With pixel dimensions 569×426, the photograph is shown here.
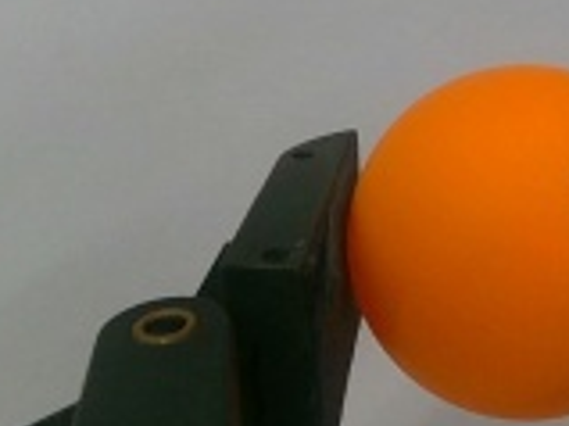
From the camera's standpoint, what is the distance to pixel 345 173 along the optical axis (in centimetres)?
9.9

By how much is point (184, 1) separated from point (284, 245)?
0.151 metres

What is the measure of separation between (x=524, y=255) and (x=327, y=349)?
0.023 m

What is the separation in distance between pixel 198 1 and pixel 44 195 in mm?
66

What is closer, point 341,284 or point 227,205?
point 341,284

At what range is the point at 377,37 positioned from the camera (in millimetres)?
206

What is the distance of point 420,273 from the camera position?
0.084 m

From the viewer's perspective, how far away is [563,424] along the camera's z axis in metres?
0.156

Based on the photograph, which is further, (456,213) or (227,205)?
(227,205)

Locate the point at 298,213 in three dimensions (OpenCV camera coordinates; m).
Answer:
(0.002, 0.000, 0.087)

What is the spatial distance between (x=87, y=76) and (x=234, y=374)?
0.495 feet

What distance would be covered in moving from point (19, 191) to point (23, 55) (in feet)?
0.131

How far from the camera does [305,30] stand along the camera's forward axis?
0.209 meters

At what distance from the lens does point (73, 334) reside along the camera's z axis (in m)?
0.175

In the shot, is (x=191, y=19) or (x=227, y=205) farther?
(x=191, y=19)

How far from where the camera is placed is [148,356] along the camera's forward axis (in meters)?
0.072

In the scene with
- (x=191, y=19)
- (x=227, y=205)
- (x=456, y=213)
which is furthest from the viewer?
(x=191, y=19)

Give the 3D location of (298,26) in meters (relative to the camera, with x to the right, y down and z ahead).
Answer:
(0.004, -0.050, 0.210)

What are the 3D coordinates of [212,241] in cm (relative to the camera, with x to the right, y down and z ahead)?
(-1.5, 0.6, 18.3)

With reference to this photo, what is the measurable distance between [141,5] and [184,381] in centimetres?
16.6

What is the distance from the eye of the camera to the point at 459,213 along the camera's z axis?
8.1 centimetres

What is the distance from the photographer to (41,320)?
177mm

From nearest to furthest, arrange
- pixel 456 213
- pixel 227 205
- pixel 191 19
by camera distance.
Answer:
pixel 456 213 < pixel 227 205 < pixel 191 19
